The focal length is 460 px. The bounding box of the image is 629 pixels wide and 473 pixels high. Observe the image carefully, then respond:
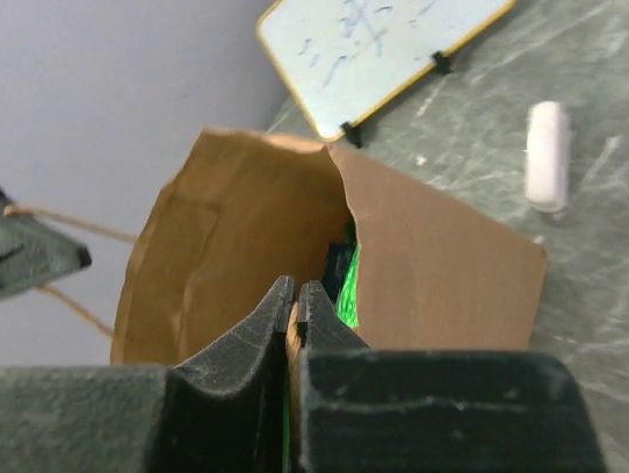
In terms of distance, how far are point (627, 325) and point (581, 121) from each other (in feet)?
0.665

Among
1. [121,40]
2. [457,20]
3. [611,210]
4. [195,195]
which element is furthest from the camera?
[121,40]

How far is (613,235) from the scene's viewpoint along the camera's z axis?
0.405 metres

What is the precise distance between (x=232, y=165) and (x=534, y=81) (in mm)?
369

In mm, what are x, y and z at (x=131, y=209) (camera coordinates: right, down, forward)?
(-315, -46, 787)

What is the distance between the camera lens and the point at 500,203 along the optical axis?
484 mm

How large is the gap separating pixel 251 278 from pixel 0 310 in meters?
0.644

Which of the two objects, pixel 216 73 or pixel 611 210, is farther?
pixel 216 73

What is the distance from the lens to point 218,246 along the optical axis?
332mm

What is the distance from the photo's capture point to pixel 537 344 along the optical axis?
423 mm

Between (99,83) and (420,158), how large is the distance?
18.61 inches

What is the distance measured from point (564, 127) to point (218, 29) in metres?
0.526

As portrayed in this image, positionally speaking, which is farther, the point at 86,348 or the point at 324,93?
the point at 86,348

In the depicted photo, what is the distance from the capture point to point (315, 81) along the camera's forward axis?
0.636 m

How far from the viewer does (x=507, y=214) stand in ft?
1.562

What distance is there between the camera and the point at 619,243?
0.400 meters

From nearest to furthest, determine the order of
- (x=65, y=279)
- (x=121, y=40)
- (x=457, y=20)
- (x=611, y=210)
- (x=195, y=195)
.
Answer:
(x=195, y=195) → (x=611, y=210) → (x=457, y=20) → (x=121, y=40) → (x=65, y=279)

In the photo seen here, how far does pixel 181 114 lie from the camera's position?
2.448 feet

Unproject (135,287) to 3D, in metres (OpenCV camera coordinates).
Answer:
(-0.122, 0.035, 0.311)

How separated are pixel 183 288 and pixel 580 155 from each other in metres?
0.391

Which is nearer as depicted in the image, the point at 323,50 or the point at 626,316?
the point at 626,316

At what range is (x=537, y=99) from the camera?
486 millimetres

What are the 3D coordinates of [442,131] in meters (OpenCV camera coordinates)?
(0.158, -0.128, 0.557)
